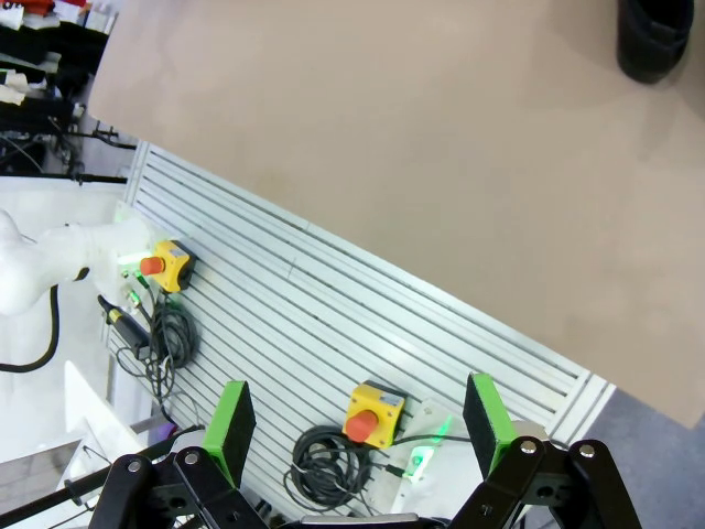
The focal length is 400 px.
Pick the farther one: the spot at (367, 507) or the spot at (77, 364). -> the spot at (77, 364)
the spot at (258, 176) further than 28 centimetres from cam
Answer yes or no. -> yes
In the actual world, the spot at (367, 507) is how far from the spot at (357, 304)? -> 36.3 centimetres
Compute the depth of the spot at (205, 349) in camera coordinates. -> 77.8 centimetres
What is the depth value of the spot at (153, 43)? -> 59.3 centimetres
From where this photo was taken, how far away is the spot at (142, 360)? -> 84.3 centimetres
